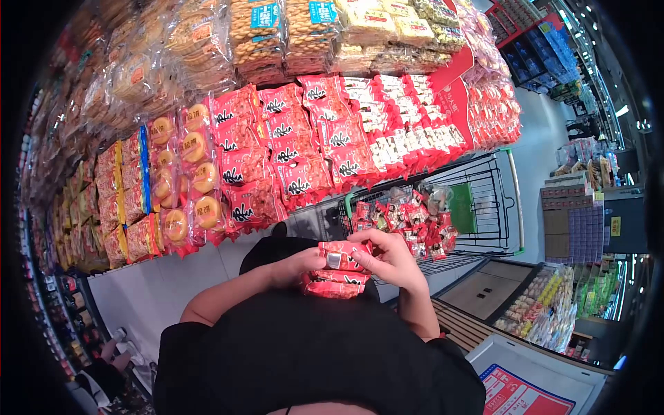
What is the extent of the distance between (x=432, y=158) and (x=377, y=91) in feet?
0.73

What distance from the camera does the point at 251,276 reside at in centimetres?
33.2

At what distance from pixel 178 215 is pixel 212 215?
67mm

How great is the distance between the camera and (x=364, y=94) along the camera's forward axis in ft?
1.56

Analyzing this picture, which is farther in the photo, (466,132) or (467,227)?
(467,227)

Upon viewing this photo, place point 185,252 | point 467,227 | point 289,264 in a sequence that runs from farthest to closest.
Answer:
point 467,227
point 185,252
point 289,264

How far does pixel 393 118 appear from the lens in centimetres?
47.4

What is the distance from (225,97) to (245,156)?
13.5cm

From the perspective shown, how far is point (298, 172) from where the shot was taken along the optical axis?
0.38 metres

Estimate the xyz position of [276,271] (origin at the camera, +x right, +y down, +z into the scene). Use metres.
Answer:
(-0.095, 0.102, 0.309)

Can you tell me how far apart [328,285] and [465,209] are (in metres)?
0.96

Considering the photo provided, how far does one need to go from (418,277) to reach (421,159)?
294mm

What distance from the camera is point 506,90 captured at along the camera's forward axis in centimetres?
63.0

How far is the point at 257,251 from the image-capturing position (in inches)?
54.45

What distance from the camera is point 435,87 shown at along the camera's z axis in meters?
0.52

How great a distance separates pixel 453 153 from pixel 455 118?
113mm

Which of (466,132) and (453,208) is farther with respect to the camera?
(453,208)

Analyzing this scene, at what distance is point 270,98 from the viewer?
1.303ft

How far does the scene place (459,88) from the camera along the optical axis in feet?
1.46

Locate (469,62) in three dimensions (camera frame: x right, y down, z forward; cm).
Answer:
(32.7, -35.8, 36.2)

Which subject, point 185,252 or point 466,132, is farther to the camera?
point 466,132

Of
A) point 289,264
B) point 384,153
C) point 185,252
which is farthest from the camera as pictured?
point 384,153

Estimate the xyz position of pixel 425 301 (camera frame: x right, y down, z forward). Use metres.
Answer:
(0.158, 0.173, 0.332)
